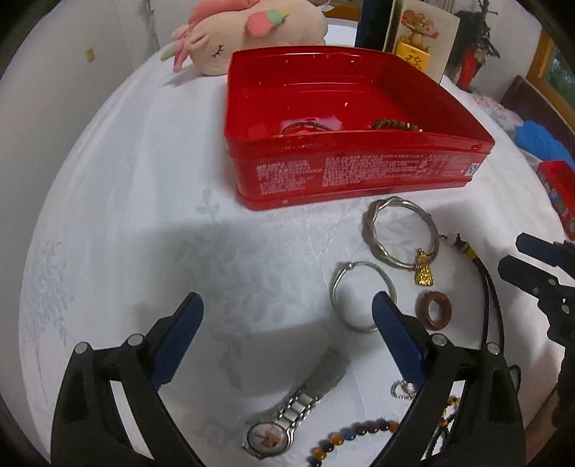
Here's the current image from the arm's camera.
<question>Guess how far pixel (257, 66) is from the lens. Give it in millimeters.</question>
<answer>241</answer>
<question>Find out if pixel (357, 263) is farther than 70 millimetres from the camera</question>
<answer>Yep.</answer>
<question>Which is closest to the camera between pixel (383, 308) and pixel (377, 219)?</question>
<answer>pixel (383, 308)</answer>
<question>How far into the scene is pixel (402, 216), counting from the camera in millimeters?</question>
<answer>169</answer>
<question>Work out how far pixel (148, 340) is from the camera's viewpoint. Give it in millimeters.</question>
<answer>67</answer>
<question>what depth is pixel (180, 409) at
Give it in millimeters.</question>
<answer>103</answer>
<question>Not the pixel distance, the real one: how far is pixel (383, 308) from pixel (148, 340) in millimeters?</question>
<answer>107</answer>
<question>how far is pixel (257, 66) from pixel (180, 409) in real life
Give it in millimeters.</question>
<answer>383</answer>
